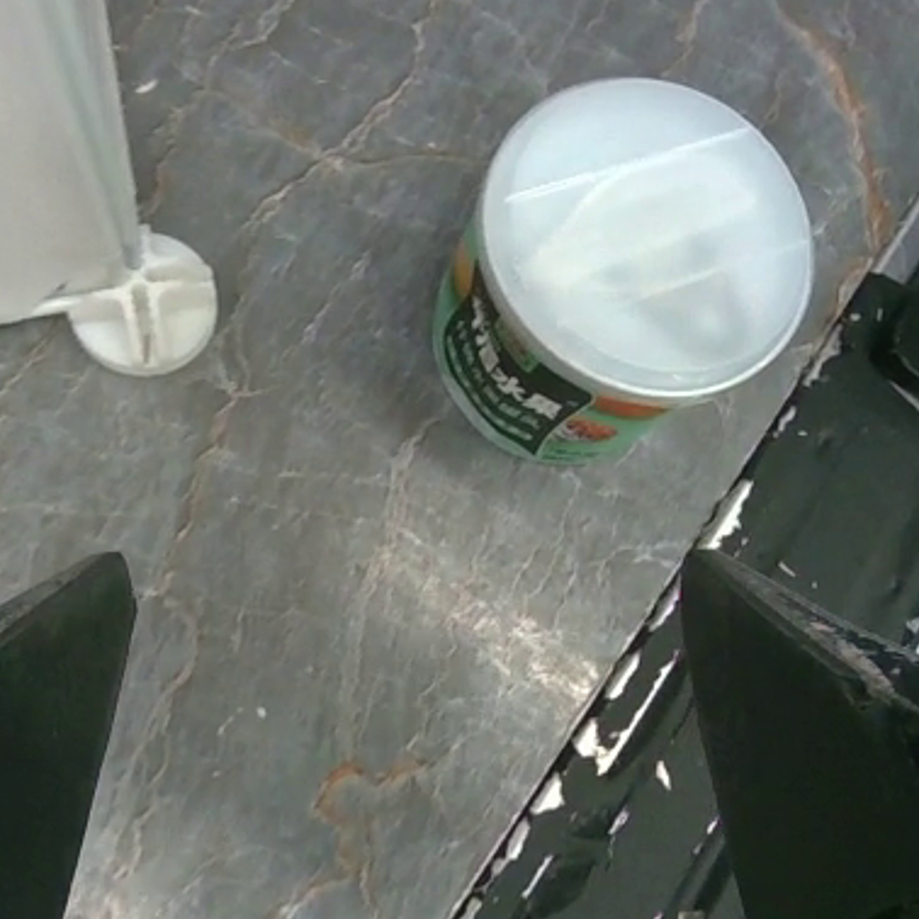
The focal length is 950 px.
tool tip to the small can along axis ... 6.1 centimeters
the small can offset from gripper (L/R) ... right by 4.4 centimeters
